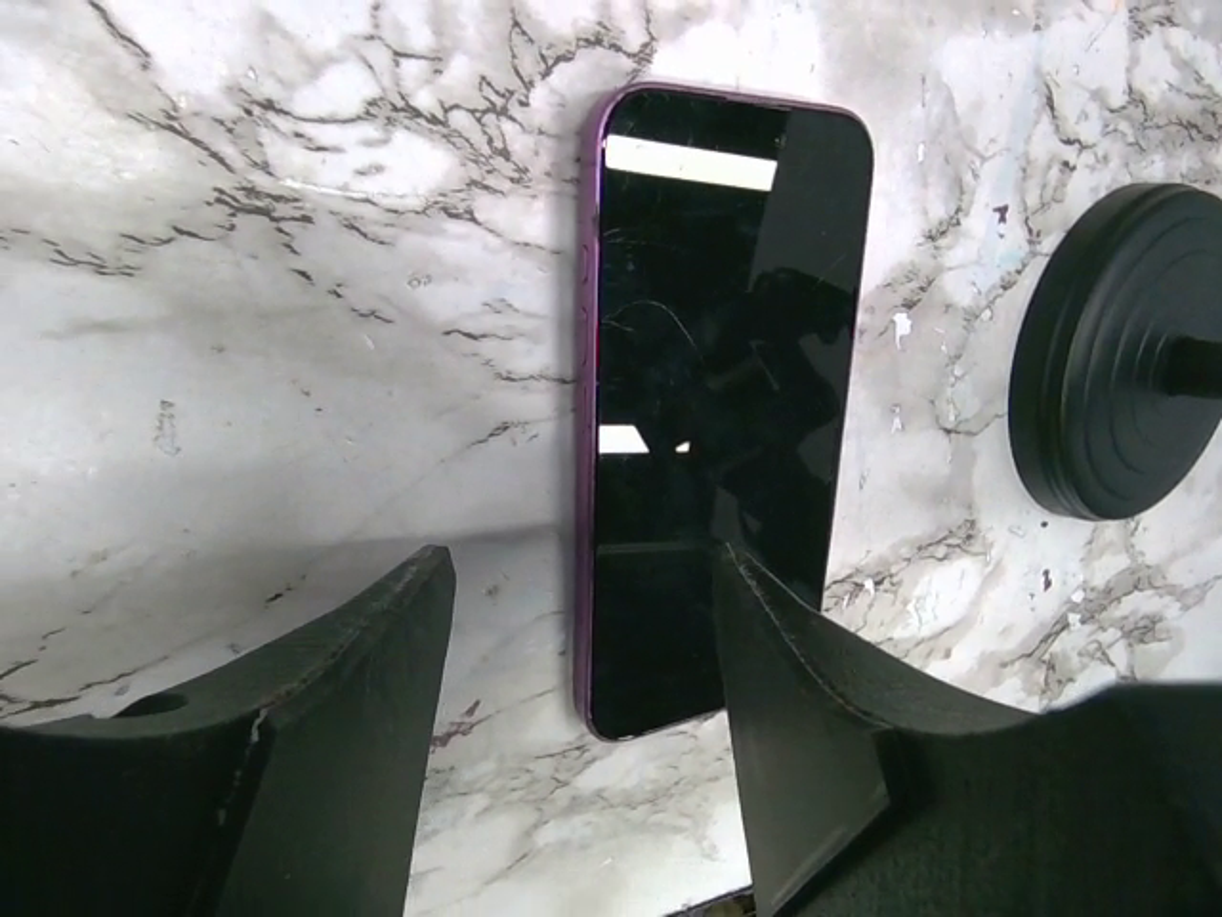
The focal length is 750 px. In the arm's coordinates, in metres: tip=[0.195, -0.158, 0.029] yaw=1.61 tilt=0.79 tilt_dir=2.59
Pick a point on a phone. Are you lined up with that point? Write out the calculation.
Phone: pixel (722, 201)
Going straight down, the gripper lands at: (544, 534)
Gap right in the picture ≈ 0.037 m
Gap up in the picture ≈ 0.071 m
Picture right, in the arm's axes = (cos(yaw), sin(yaw)) = (cos(1.61), sin(1.61)) = (-0.039, 0.999)
Picture up, in the arm's axes = (-sin(yaw), cos(yaw)) = (-0.999, -0.039)
Move = gap right × picture right + gap up × picture up = 0.037 × (-0.039, 0.999) + 0.071 × (-0.999, -0.039) = (-0.072, 0.034) m
Target = tip + move = (0.195, -0.158) + (-0.072, 0.034) = (0.123, -0.124) m
Distance to move = √((-0.072)² + 0.034²) = 0.080 m
Lined up (within 0.02 m)? 0.080 ≥ 0.02, so no
